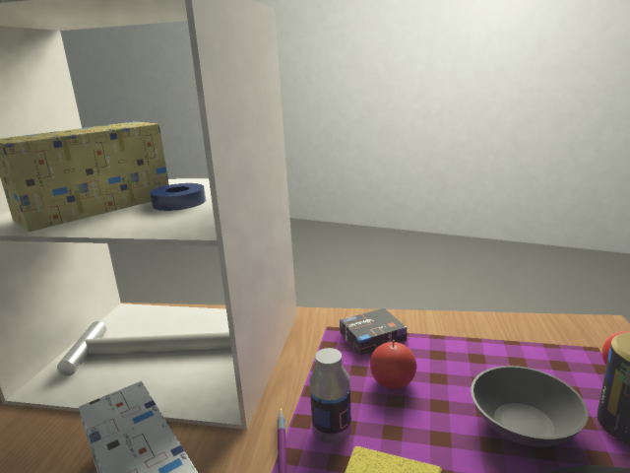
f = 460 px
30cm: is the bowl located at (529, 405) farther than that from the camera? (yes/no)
Yes
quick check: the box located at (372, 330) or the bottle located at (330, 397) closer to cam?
The bottle
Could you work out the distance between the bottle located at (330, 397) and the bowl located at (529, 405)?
About 26.0cm
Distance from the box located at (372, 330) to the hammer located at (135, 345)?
About 36.8cm
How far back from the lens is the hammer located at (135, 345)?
About 71.4cm
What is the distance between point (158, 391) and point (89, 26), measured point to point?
About 53.8cm
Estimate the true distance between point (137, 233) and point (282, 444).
About 29.3cm
